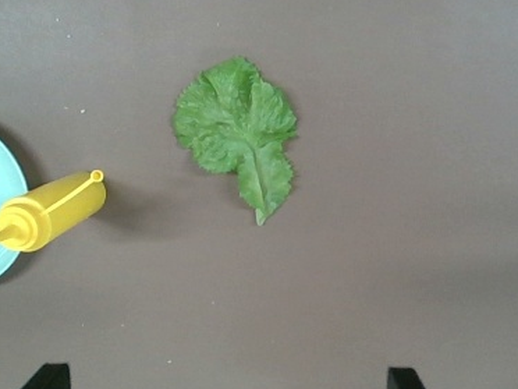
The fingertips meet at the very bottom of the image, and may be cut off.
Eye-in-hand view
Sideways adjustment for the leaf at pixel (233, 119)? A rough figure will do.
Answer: left 2 centimetres
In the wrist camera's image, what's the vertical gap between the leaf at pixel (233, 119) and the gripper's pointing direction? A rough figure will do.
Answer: up 8 centimetres
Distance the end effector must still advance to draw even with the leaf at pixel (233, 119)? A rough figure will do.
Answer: approx. 39 centimetres
